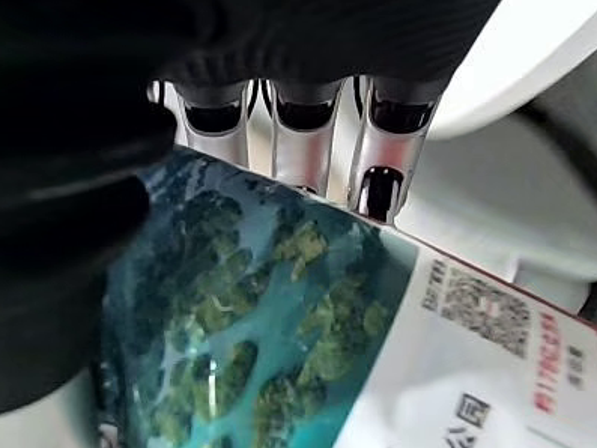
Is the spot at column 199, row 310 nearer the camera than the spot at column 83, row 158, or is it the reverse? The spot at column 83, row 158
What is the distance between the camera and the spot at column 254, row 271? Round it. 8 cm
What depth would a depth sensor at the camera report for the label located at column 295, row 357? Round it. 8 cm
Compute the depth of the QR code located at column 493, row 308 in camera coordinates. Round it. 8 cm
